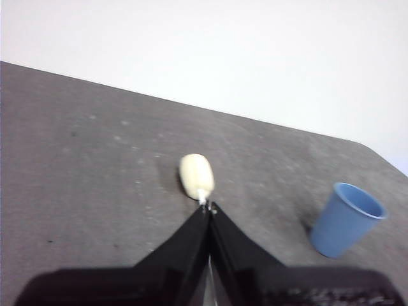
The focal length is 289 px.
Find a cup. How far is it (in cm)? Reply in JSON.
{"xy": [347, 219], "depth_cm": 44.5}
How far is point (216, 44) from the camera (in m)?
0.762
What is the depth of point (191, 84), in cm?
80.5
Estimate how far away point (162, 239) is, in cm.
38.5
